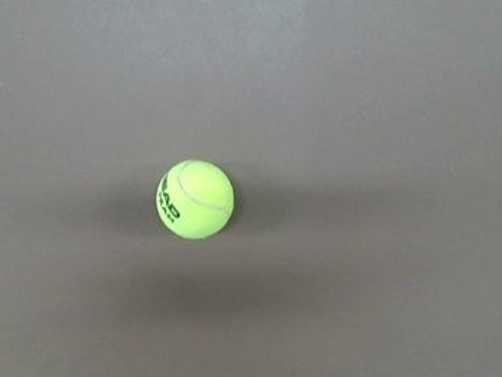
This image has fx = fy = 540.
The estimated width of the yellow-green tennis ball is 0.062m.
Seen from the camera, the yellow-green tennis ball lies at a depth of 0.435m.
